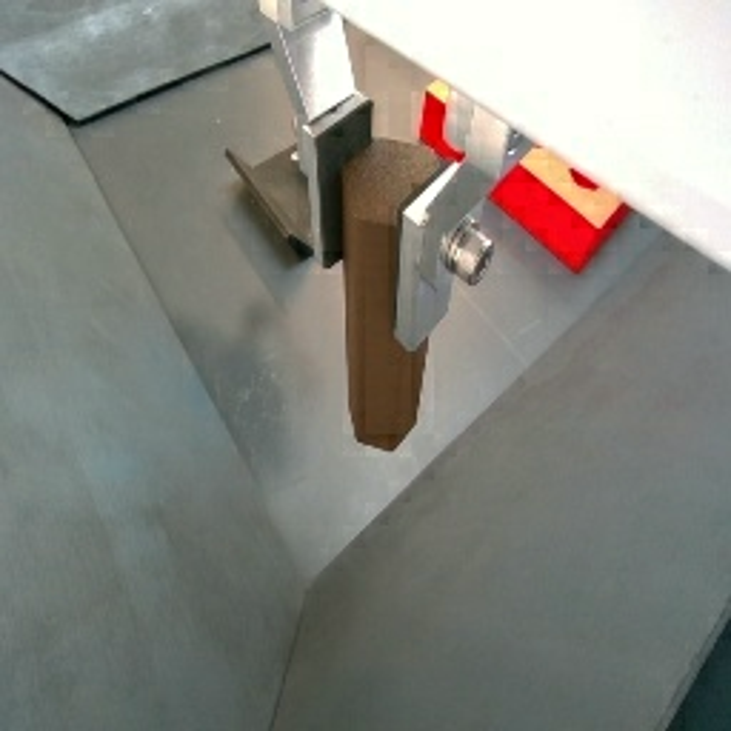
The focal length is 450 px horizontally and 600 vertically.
Is the spot at 95,312 farther from the camera than the spot at 678,563, or is it the other way around?
the spot at 95,312
Of the spot at 152,469 and the spot at 632,495, is the latter farther from the camera?
no
At what distance from the camera does the spot at 138,424 appear? I need it in cm.
approx. 30.2 centimeters
Tell me how far it is between the spot at 678,563 and the spot at 95,312. I need it in cm.
approx. 38.8 centimeters
Give me the depth of the spot at 555,689. I need it in cm.
approx. 17.7 centimeters
distance camera the spot at 706,552
I need it in cm.
approx. 19.1 centimeters
